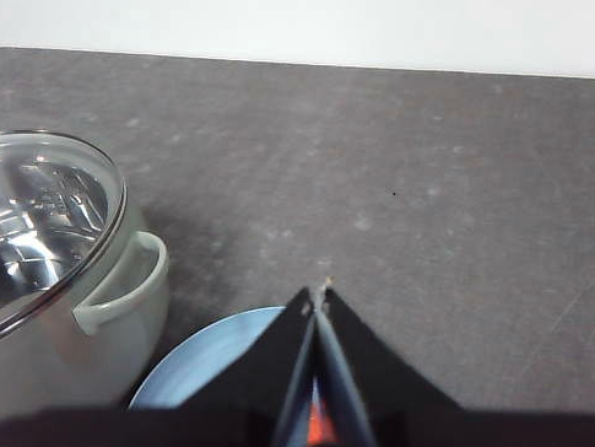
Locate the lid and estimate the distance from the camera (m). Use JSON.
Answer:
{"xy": [0, 226], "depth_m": 0.469}

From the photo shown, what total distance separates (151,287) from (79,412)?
293 millimetres

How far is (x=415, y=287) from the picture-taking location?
472mm

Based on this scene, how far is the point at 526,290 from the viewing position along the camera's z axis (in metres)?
0.46

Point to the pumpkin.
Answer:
(319, 429)

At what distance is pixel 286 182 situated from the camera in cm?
60.1

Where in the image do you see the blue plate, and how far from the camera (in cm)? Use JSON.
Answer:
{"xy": [203, 362], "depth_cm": 42.8}

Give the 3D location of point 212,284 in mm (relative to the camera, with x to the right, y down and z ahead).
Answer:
(-75, 54, 500)

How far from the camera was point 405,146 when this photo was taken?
2.063 feet

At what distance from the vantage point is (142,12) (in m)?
0.85

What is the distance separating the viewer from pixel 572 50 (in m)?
0.69

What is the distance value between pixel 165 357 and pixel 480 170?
1.215 feet

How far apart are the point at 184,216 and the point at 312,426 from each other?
45.9 centimetres

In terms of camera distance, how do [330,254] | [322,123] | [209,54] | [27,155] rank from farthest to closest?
[209,54], [322,123], [330,254], [27,155]

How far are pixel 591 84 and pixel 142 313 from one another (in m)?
0.62

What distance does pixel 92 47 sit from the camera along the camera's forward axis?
0.92m

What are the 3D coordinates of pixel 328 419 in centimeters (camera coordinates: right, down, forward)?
(0.6, 3.7, 10.6)

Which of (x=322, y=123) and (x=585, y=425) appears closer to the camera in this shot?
(x=585, y=425)

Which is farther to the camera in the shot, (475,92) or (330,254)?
(475,92)

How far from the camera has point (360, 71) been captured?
0.78 meters
